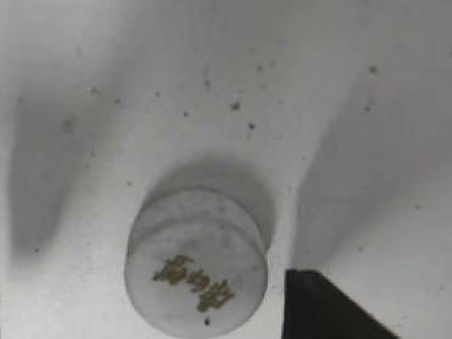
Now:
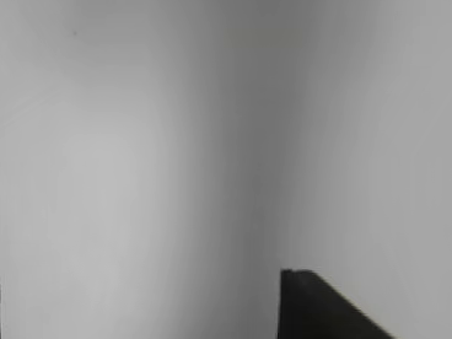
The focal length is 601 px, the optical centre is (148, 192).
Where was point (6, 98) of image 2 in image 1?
[441, 199]
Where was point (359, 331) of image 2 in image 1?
on the gripper
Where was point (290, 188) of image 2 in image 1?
out of view
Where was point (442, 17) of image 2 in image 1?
out of view
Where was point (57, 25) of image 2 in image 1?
out of view
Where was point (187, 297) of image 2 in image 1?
out of view
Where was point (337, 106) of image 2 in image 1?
out of view
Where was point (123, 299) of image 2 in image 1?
out of view
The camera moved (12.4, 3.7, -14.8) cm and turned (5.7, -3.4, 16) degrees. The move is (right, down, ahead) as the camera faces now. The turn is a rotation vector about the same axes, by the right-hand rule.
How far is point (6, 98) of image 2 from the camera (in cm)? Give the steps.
In image 1: (441, 199)
Lens distortion: small
Without the rotation = (441, 199) rotated by (-5.7, 3.4, -16) degrees = (484, 171)
Shift in x = 484 - 6 = 478 px
Pixels from centre = 484 - 148 = 336 px
Depth = (focal length × move right - pixels from centre × move ahead) / shift = (601 × 12.4 - 336 × (-14.8)) / 478 = (7452.4 - (-4972.8)) / 478 = 12425.2 / 478 = 26.0 cm
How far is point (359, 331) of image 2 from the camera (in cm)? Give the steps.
In image 1: it moves with the camera, so can't triangulate
Depth by eye ≈ 9.3 cm
